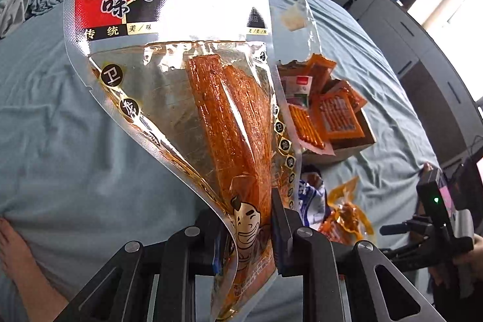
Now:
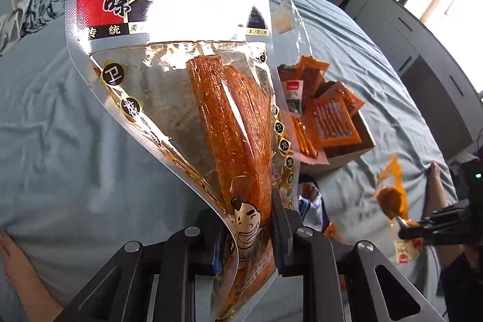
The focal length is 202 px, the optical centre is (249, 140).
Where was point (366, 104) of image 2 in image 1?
[368, 103]
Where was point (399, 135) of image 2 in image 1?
[396, 135]
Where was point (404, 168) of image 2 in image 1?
[399, 167]
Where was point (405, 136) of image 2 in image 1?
[402, 136]
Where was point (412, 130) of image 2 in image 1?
[409, 131]
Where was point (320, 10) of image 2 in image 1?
[325, 10]
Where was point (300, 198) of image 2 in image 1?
[307, 185]
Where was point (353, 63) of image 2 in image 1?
[355, 63]
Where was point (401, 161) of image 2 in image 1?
[397, 159]
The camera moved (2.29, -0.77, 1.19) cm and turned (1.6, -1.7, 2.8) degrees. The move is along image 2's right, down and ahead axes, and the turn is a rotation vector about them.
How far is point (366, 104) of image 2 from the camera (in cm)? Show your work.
Match in image 1: (368, 103)
Lens distortion: too large to triangulate
Depth: about 44.3 cm
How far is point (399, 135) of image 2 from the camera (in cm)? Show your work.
Match in image 1: (396, 135)
Lens distortion: too large to triangulate
Depth: about 42.0 cm
